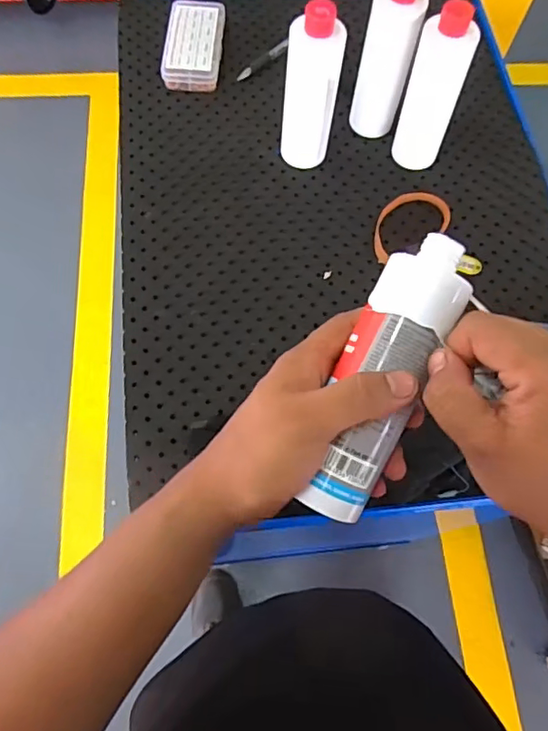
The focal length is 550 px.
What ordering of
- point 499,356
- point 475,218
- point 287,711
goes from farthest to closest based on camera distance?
point 475,218
point 287,711
point 499,356

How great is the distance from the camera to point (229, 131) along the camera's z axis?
2.069 ft

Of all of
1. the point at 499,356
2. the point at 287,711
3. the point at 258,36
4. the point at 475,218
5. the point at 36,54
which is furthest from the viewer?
the point at 36,54

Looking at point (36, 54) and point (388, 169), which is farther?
point (36, 54)

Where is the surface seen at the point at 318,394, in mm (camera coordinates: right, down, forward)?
(22, 14, 274)

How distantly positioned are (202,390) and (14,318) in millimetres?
1705

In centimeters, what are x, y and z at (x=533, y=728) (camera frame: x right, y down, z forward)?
(57.0, 79.9, 123.4)

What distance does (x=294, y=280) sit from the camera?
1.836ft

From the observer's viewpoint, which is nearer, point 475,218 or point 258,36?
point 475,218

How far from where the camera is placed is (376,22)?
527mm

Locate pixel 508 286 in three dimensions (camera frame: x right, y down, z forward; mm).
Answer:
(242, -82, 568)

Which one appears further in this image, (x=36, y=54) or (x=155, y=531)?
(x=36, y=54)

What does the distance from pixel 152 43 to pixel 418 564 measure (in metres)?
1.256

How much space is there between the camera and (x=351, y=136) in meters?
0.631

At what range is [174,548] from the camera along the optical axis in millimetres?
287

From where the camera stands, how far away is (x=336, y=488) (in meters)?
0.299

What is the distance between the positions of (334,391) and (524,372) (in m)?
0.089

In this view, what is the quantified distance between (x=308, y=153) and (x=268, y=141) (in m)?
0.059

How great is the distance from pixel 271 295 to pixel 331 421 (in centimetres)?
29.8

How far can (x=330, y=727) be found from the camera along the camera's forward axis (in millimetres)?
399

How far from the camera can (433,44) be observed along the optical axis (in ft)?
1.657

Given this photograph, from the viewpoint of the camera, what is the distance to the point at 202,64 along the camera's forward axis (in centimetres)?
63.5

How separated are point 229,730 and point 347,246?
437 millimetres
